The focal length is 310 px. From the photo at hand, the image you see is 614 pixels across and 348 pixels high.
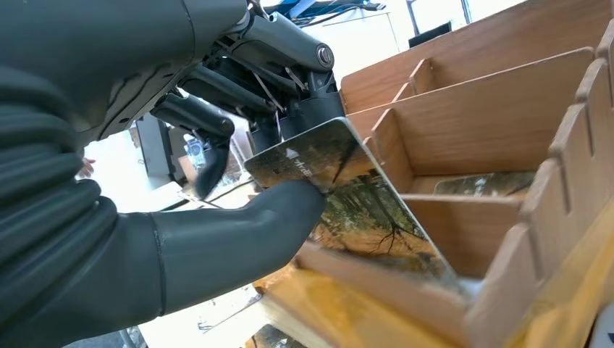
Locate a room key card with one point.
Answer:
(347,196)

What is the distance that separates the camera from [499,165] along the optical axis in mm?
170
